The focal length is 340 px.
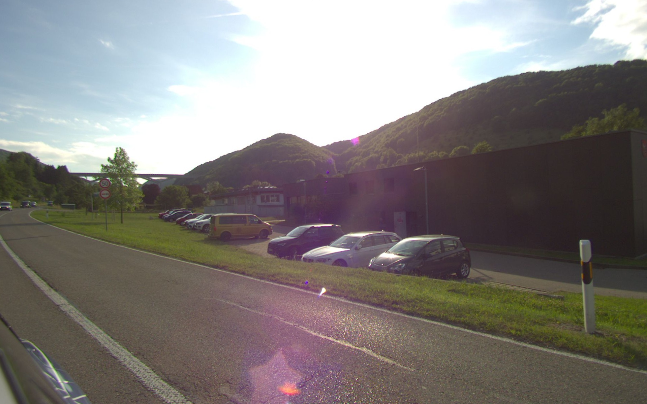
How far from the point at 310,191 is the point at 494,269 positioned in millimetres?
27866

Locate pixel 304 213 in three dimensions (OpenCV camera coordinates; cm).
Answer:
(-159, 139, 3872)

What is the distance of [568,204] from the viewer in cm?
1719

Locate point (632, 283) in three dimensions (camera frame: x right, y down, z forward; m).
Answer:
(9.65, 2.46, 10.33)

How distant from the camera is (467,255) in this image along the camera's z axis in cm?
1180

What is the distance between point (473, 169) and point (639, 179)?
7.93 meters

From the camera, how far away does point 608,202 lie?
15.8m

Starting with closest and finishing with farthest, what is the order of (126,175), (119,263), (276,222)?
(119,263) < (126,175) < (276,222)

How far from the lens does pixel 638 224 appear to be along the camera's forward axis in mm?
14938

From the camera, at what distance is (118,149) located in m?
36.1

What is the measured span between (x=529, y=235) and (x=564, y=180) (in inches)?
134

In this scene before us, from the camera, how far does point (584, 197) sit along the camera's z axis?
16555mm

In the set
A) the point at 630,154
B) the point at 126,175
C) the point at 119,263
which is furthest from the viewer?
the point at 126,175

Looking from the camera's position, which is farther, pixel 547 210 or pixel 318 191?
pixel 318 191

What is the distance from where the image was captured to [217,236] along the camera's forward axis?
80.3ft

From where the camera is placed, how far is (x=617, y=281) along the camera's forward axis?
10706 mm

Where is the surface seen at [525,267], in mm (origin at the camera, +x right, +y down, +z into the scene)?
(8409, 2608, 13631)

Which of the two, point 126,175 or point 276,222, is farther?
point 276,222

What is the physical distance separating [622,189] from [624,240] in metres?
2.24

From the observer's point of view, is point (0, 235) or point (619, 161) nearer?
point (619, 161)

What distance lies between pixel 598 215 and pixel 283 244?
49.7ft

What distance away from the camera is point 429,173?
80.7 ft

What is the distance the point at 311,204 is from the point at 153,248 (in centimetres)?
2283
